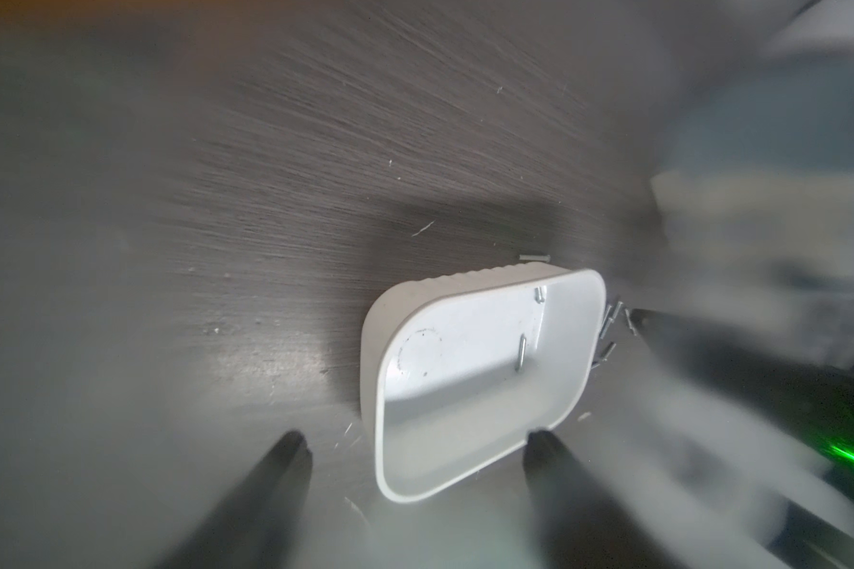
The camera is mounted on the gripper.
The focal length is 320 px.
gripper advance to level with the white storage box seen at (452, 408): 167 millimeters.
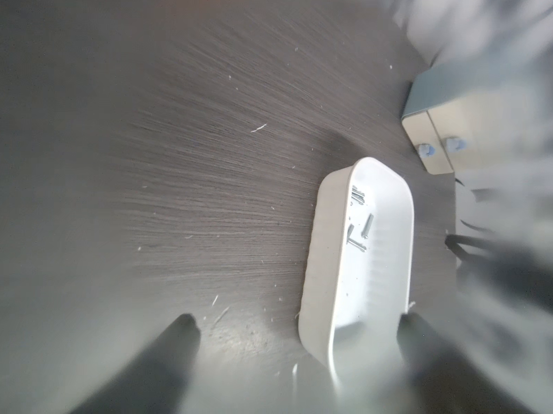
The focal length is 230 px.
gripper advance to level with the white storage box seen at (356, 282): 201 millimeters.
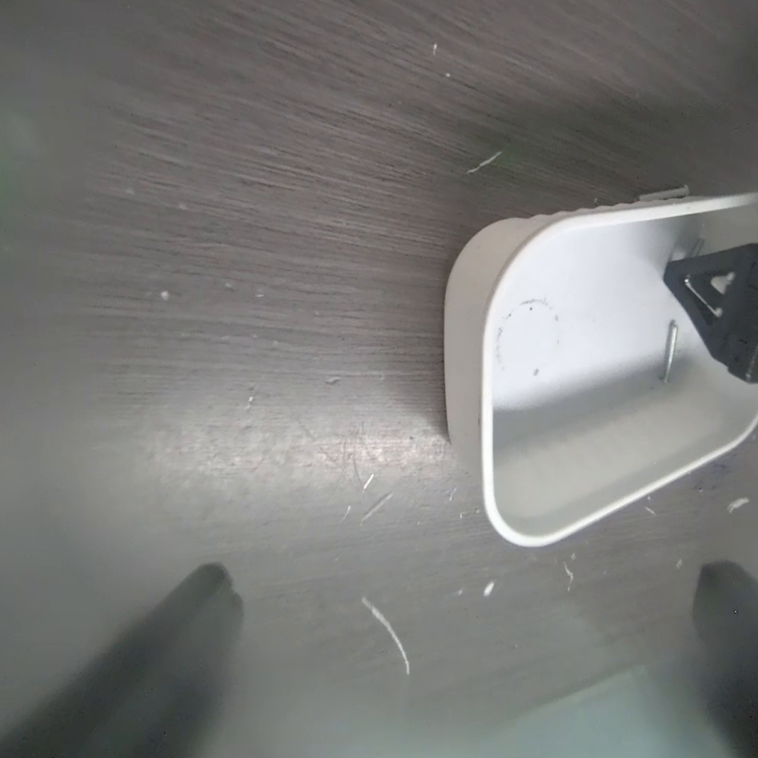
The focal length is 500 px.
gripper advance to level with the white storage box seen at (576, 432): 202 millimeters.
